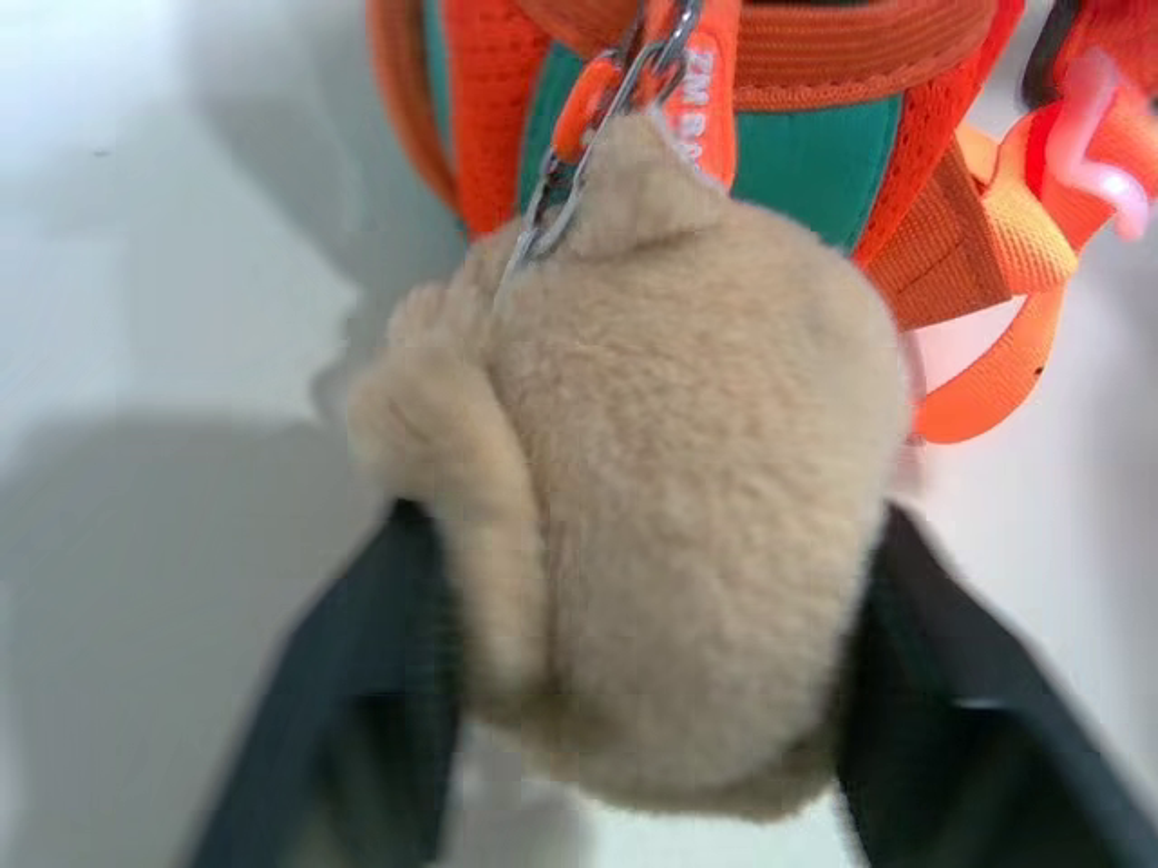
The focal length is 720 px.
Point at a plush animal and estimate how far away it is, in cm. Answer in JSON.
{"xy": [648, 443], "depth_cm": 6.8}
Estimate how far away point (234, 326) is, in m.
0.17
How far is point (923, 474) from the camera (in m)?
0.17
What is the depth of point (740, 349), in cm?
7.1
